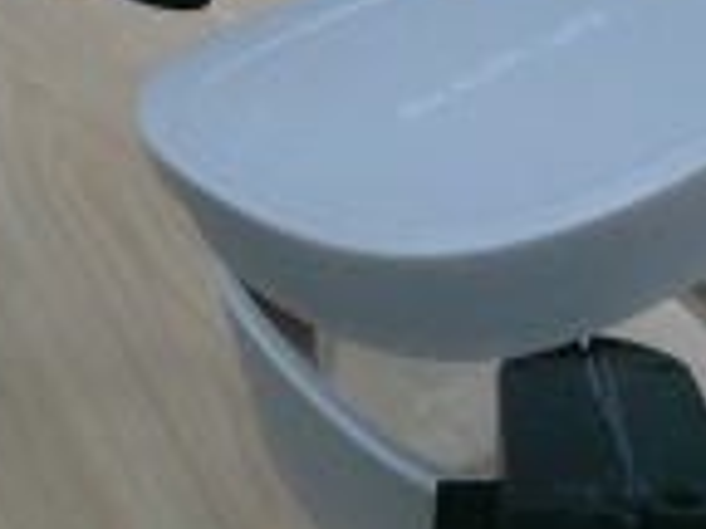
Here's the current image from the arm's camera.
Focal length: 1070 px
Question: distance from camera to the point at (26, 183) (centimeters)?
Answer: The point at (26, 183) sits about 33 cm away.

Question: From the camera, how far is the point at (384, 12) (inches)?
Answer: The point at (384, 12) sits about 6 in away.

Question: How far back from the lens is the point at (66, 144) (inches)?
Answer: 13 in or so.

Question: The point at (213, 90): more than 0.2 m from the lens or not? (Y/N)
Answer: N

